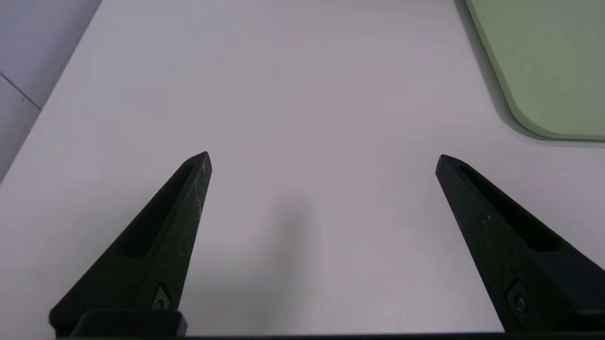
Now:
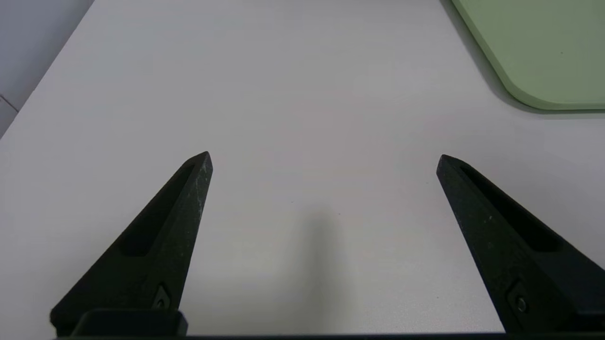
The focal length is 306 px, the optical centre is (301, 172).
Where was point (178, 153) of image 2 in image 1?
hidden
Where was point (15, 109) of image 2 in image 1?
[37, 108]
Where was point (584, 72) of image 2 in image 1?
[593, 97]
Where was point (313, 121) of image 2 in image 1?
[324, 137]
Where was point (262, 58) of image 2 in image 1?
[277, 65]
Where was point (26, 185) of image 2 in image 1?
[53, 189]
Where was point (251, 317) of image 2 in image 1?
[261, 327]
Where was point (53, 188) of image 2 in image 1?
[79, 193]
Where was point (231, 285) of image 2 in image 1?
[244, 297]
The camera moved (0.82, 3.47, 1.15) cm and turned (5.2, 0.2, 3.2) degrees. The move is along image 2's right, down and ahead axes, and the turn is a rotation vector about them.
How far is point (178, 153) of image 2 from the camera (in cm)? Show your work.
Same point in image 1: hidden, so can't triangulate
Estimated depth: about 23.2 cm
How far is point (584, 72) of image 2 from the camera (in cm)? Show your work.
Same point in image 1: (593, 97)
Lens distortion: small
Without the rotation = (593, 97) rotated by (-5.2, -0.2, -3.2) degrees = (581, 110)
Disparity in y = 110 - 72 = 38 px
Pixels from centre = 110 - 172 = -62 px
Depth = (focal length * move down - pixels from centre * move ahead) / disparity = (306 * 3.47 - (-62) * 1.15) / 38 = (1061.82 - (-71.3)) / 38 = 1133.12 / 38 = 29.8 cm
